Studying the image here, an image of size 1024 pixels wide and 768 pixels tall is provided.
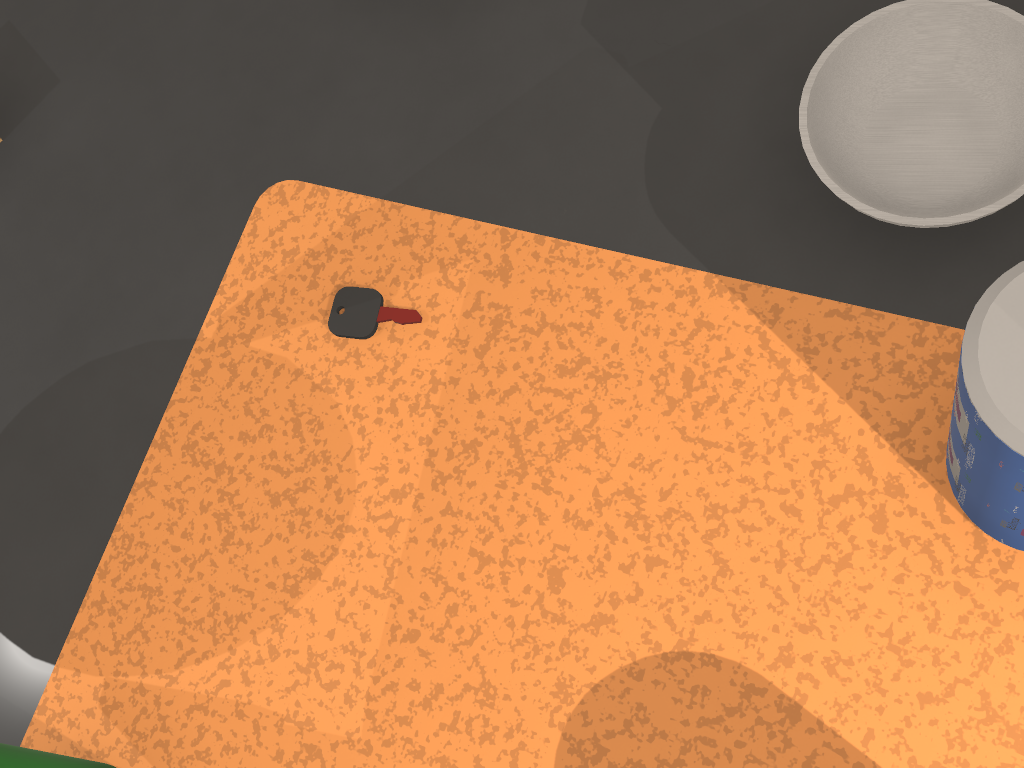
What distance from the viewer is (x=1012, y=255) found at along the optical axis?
45.3 cm

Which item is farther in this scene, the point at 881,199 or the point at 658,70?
the point at 658,70

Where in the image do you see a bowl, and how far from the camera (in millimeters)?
(921, 112), 477 millimeters

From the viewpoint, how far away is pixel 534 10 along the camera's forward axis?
554mm

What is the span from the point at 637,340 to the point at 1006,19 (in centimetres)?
18.6

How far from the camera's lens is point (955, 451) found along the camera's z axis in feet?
1.272

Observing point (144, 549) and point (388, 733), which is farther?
point (144, 549)

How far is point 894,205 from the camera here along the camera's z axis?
464 mm

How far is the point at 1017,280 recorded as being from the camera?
1.074 ft

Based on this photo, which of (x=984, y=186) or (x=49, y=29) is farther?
(x=49, y=29)

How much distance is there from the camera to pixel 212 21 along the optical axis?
0.611m

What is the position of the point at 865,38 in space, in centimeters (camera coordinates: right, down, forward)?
(14.0, -13.7, 47.3)

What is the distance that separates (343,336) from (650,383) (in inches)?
5.53

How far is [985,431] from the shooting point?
12.89 inches

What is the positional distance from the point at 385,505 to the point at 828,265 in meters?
0.205

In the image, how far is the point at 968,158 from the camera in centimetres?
46.5

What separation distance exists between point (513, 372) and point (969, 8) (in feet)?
0.749

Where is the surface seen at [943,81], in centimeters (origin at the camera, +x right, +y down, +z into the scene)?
(17.3, -12.1, 47.8)
